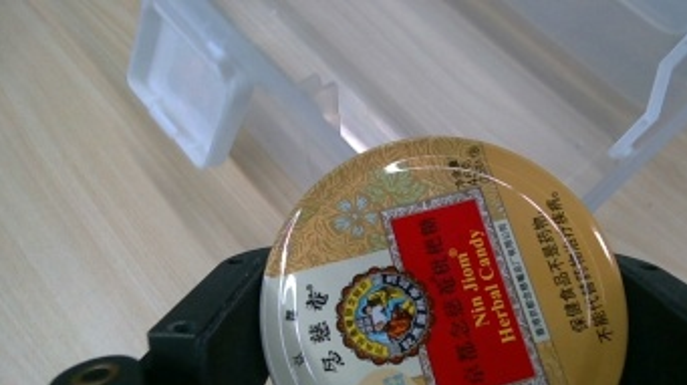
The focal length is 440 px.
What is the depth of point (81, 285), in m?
0.23
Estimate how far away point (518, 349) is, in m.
0.07
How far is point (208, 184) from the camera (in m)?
0.25
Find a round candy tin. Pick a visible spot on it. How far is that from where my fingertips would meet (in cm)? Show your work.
Where the fingertips would meet: at (424, 267), depth ≈ 11.2 cm
Round candy tin: at (446, 327), depth ≈ 7.1 cm
Ahead = object depth - fingertip depth = 7.1 - 11.2 = -4.1 cm
Right of the fingertips ≈ 0.0 cm
Down from the fingertips ≈ 0.7 cm
Straight-line distance = √(ahead² + right² + down²) = √((-4.1)² + 0.0² + 0.7²) = 4.2 cm
